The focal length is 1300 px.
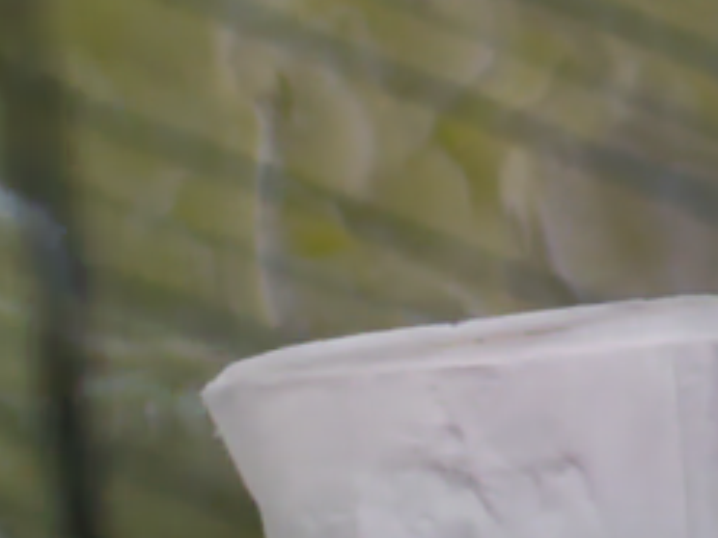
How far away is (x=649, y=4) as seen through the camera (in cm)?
36.4

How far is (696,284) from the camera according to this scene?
35.6cm

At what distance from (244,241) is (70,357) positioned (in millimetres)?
52

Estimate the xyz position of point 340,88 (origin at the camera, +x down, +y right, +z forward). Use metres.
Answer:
(-0.050, -0.005, 0.360)

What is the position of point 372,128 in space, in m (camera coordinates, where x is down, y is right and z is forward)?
(-0.038, 0.003, 0.359)

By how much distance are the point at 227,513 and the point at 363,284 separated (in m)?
0.068

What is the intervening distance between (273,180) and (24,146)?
0.064 metres

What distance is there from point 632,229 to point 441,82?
0.067m

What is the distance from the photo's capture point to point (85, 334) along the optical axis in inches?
13.89

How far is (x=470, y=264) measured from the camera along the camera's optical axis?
1.167 feet

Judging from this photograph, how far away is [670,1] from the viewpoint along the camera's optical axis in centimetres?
36.4

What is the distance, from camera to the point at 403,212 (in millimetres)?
357

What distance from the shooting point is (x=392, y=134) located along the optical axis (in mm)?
359

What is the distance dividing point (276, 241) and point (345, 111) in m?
0.040

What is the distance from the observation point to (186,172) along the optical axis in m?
0.358

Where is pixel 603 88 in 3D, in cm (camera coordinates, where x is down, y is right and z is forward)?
(-5.1, 6.8, 36.1)

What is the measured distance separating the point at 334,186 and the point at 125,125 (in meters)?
0.057

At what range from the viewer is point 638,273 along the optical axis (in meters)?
0.356
